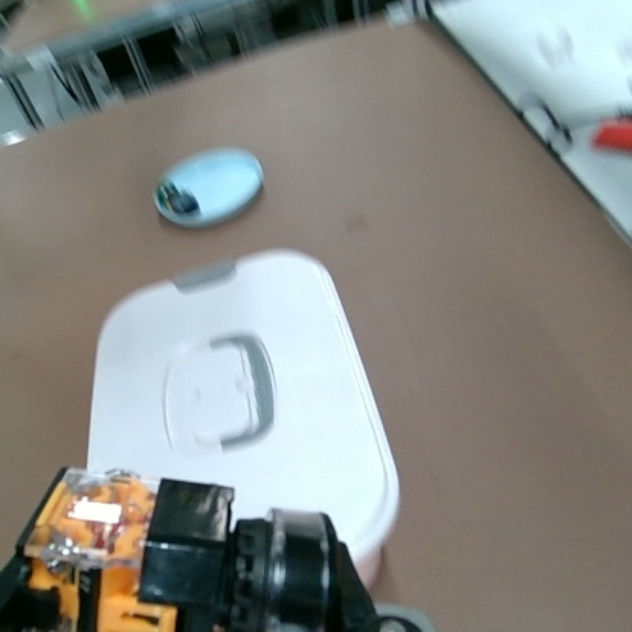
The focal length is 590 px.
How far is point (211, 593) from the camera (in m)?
0.119
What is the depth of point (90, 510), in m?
0.129
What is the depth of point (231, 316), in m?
0.560
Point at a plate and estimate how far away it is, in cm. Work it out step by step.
Position in the image: (222, 177)
Edges: (161, 212), (259, 163)
Size in the image = √((259 − 161)² + (212 − 163)²) = 110 px
Physical size ≈ 18.3 cm
Depth = focal length × physical size / size in the image = 590 × 18.3 / 110 = 98.2 cm
